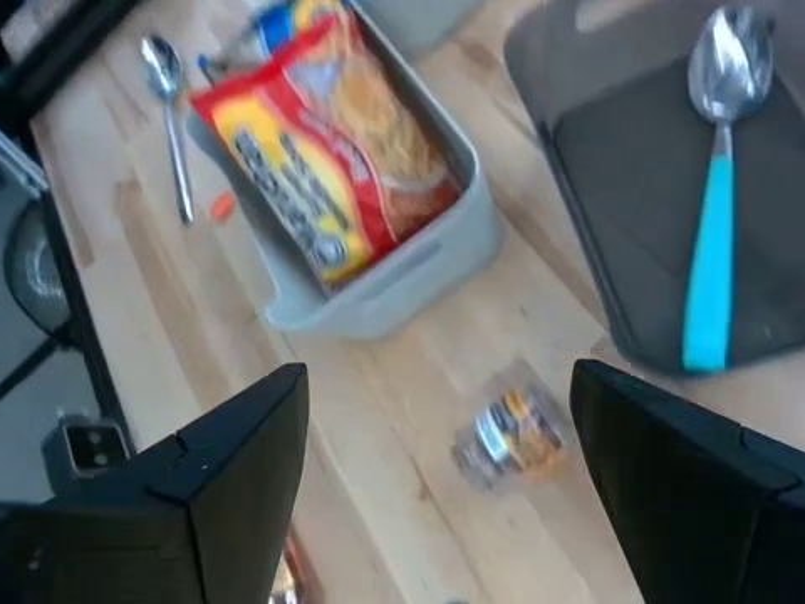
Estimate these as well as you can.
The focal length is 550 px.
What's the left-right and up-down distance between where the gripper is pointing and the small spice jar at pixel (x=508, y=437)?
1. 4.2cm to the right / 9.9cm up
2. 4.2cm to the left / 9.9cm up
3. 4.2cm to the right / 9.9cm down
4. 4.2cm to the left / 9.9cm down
3
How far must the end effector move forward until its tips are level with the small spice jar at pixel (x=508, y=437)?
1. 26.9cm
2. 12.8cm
2
